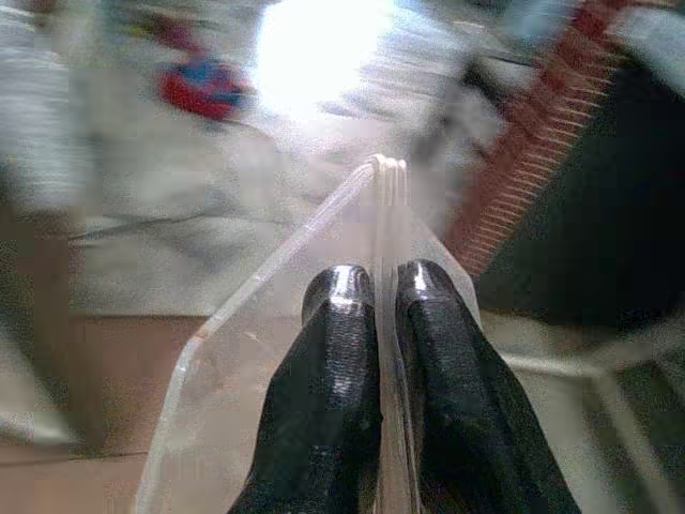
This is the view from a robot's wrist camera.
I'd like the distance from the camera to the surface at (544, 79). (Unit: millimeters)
Approximately 747 mm.
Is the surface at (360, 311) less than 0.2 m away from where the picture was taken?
Yes
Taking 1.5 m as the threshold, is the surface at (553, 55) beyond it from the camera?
No
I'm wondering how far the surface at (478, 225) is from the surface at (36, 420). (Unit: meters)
Looks like 0.865 m.
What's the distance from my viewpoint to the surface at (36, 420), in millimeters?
700 mm.
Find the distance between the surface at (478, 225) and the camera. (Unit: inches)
Approximately 35.5 in.
